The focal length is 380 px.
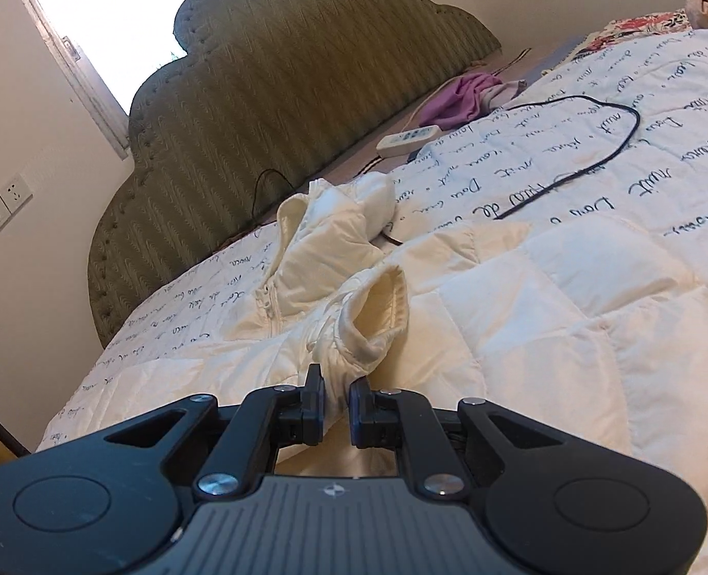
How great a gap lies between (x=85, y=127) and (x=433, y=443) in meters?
1.195

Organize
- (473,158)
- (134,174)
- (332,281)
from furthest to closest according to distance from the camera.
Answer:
(134,174) > (473,158) > (332,281)

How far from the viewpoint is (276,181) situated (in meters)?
1.100

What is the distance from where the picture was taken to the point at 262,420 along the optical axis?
78 mm

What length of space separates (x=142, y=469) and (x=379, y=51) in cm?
149.7

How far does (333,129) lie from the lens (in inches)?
46.36

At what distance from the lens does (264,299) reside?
351 millimetres

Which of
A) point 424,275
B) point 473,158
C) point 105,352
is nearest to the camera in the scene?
point 424,275

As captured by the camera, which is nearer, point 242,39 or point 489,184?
point 489,184

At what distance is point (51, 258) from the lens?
818 millimetres

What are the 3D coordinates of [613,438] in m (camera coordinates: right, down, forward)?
(0.087, 0.050, 0.099)

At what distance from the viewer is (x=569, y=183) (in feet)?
0.917

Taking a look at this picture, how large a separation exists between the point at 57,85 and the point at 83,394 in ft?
2.992

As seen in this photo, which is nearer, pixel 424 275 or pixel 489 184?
pixel 424 275

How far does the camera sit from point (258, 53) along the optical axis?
100.9 centimetres

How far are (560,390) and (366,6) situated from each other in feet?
5.064

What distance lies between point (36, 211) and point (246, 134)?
671 mm

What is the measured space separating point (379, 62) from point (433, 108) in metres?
0.577

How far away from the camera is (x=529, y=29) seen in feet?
4.641

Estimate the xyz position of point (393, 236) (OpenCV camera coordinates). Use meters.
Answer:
(0.040, -0.052, 0.386)

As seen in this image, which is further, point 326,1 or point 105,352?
point 326,1

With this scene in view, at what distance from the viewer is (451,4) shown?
1.437 m

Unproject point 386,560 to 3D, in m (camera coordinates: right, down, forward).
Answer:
(0.005, 0.035, 0.039)
